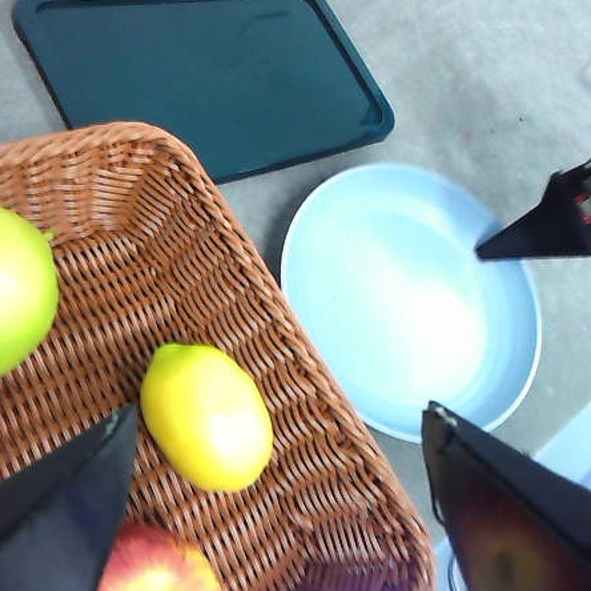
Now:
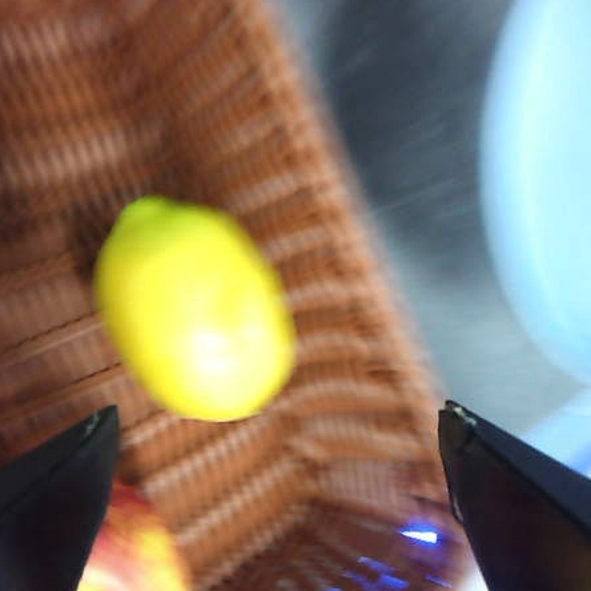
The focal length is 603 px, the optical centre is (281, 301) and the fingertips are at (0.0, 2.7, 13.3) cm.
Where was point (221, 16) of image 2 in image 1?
[209, 223]
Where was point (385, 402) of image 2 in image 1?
[353, 464]
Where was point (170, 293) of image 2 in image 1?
[192, 394]
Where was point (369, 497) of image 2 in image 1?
[350, 547]
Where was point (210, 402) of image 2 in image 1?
[227, 468]
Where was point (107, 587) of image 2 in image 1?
[171, 581]
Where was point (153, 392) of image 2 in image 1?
[185, 467]
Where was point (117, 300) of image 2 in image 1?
[157, 404]
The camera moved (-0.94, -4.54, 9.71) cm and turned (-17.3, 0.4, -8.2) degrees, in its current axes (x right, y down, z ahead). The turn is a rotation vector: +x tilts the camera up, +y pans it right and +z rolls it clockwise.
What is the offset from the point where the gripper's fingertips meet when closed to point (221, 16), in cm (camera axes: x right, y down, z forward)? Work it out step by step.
Same point in image 1: (209, 223)
Lens distortion: small
With the camera's turn undone = (209, 223) rotated by (17.3, -0.4, 8.2) degrees = (225, 13)
Shift in x = 225 - 221 = 4 px, too small to triangulate
Estimated depth ≈ 20.9 cm
Right of the camera = (x - centre x) * depth / focal length = (221 - 281) * 20.9 / 603 = -2.1 cm
Down from the camera = (y - centre y) * depth / focal length = (16 - 301) * 20.9 / 603 = -9.9 cm
Offset = (right, down, depth) - fingertips = (-2.1, -9.9, 20.9) - (0.0, 2.7, 13.3) = (-2.1, -12.6, 7.6) cm
Would closing now pinch that exact spot? no
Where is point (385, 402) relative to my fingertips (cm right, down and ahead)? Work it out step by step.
Same point in image 1: (353, 464)
Lens distortion: small
With the camera's turn undone = (353, 464) rotated by (17.3, -0.4, 8.2) degrees = (336, 287)
Shift in y = 287 - 402 = -115 px
Pixels from centre = 287 - 301 = -14 px
Depth = (focal length * move down - pixels from centre * move ahead) / shift = (603 * (-4.54) - (-14) * 9.71) / (-115) = (-2737.62 - (-135.94)) / (-115) = -2601.68 / (-115) = 22.6 cm
Right of the camera = (x - centre x) * depth / focal length = (385 - 281) * 22.6 / 603 = 3.9 cm
Down from the camera = (y - centre y) * depth / focal length = (402 - 301) * 22.6 / 603 = 3.8 cm
Offset = (right, down, depth) - fingertips = (3.9, 3.8, 22.6) - (0.0, 2.7, 13.3) = (3.9, 1.1, 9.3) cm
Would closing now pinch that exact spot? no
